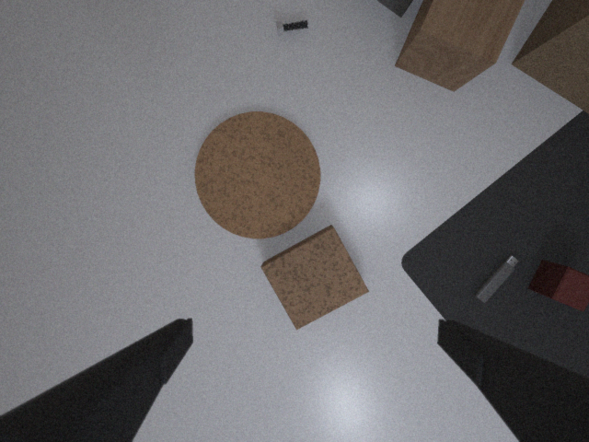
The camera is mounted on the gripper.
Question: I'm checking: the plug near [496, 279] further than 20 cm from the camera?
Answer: Yes

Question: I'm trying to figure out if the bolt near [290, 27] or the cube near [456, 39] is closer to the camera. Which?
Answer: The cube

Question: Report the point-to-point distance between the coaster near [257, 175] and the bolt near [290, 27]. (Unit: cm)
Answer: 11.3 cm

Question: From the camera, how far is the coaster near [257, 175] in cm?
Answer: 23.7 cm

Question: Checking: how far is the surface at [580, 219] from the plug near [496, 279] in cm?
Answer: 8.2 cm

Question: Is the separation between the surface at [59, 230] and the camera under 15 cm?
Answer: No

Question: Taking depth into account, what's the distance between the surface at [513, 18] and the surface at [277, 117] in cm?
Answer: 16.0 cm

